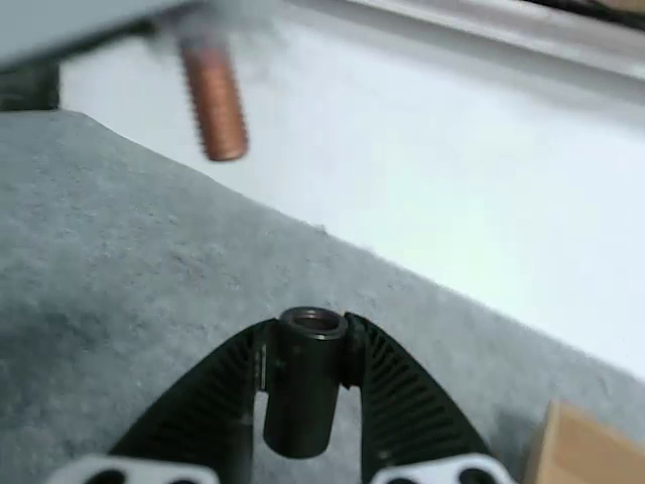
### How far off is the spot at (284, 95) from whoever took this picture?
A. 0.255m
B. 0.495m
B

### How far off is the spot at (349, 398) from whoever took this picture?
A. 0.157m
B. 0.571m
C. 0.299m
C

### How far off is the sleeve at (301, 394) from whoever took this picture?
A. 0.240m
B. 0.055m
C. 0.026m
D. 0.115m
D

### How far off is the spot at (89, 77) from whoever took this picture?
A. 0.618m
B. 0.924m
A

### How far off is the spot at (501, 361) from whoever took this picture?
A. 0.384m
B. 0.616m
A

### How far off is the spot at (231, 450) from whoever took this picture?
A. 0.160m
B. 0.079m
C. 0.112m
B

